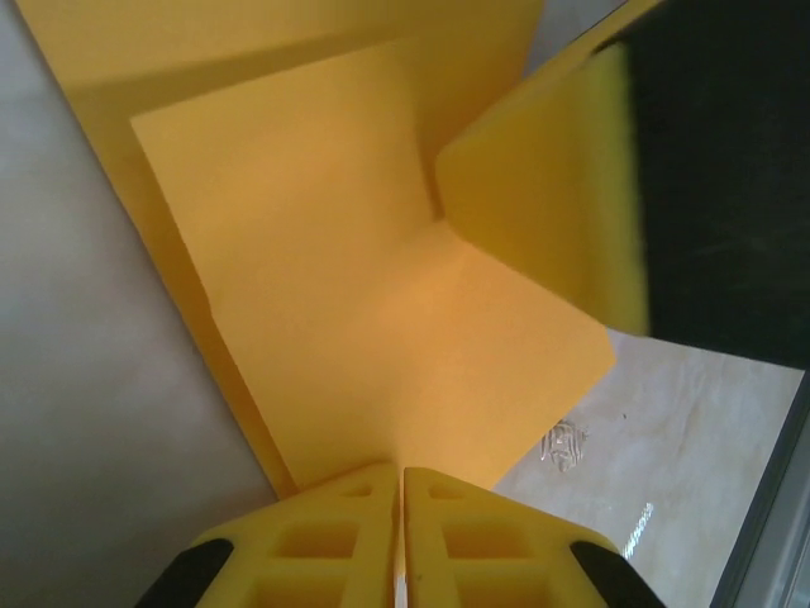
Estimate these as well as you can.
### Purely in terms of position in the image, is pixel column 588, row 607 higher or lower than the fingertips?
lower

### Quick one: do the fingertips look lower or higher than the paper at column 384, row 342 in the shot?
lower

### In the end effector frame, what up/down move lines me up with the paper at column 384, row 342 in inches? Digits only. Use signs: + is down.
-1.0

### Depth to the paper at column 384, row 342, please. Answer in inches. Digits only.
3.6

